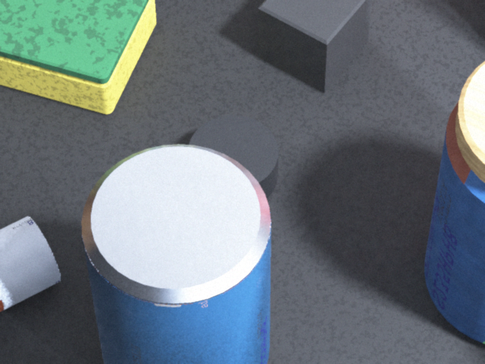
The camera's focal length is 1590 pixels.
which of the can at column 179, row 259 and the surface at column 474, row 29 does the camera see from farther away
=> For the can at column 179, row 259 versus the surface at column 474, row 29, the deeper object is the surface at column 474, row 29.
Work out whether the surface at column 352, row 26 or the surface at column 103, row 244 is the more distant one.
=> Comparing how far the surface at column 352, row 26 and the surface at column 103, row 244 are from the camera, the farther is the surface at column 352, row 26.
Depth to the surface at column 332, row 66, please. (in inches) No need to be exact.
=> The range from the camera to the surface at column 332, row 66 is 31 inches.
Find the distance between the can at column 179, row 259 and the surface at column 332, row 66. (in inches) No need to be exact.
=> The real-world distance between the can at column 179, row 259 and the surface at column 332, row 66 is approximately 8 inches.
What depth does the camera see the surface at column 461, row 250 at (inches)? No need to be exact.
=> Along the camera's viewing axis, the surface at column 461, row 250 is 26 inches out.
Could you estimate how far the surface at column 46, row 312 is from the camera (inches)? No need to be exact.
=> Measured from the camera, the surface at column 46, row 312 is 28 inches away.
